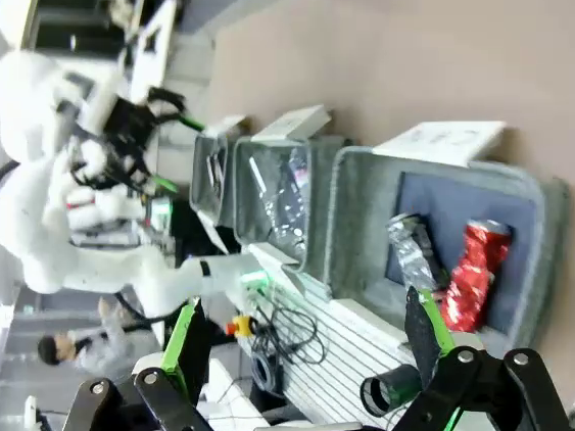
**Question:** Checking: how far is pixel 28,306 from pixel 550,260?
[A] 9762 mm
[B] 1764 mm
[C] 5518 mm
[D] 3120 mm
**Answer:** C

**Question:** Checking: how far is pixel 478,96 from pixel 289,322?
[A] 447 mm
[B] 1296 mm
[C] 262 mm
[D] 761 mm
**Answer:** D

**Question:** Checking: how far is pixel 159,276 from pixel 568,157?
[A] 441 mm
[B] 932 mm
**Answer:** B

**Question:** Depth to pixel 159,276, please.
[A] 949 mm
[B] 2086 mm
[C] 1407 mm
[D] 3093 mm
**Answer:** A

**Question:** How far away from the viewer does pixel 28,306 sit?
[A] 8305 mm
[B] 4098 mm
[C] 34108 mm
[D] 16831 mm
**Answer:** B

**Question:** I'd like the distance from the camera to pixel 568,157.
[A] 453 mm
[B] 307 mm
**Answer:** B

